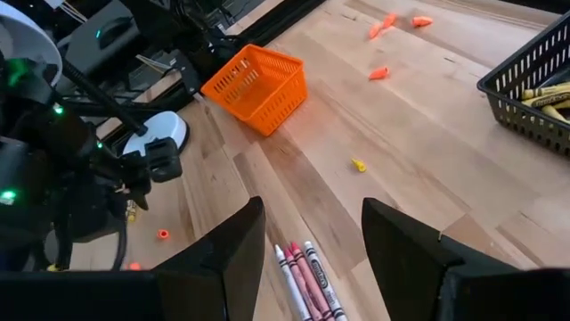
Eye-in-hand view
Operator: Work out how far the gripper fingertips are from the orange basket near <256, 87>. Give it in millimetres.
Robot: Distance from the claw tips to the orange basket near <256, 87> is estimated at 417 millimetres.
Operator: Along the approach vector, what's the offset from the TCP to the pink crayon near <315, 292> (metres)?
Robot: The approach-axis offset between the TCP and the pink crayon near <315, 292> is 0.11 metres.
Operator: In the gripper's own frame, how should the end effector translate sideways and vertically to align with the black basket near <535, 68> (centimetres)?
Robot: In the end effector's frame, pointing the fingers straight at the black basket near <535, 68> calls for a shift of 22 centimetres right and 4 centimetres up.
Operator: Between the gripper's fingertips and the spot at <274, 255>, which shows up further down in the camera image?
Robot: In the camera image, the spot at <274, 255> appears further down.
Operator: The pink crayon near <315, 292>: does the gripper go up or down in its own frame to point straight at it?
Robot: For pointing at the pink crayon near <315, 292>, the required vertical shift in the gripper's frame is down.
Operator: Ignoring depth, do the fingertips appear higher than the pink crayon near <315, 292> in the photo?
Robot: Yes.
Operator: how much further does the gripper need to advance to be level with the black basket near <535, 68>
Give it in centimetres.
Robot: Along the tool axis, the black basket near <535, 68> sits beyond the tool tip by 18 centimetres.
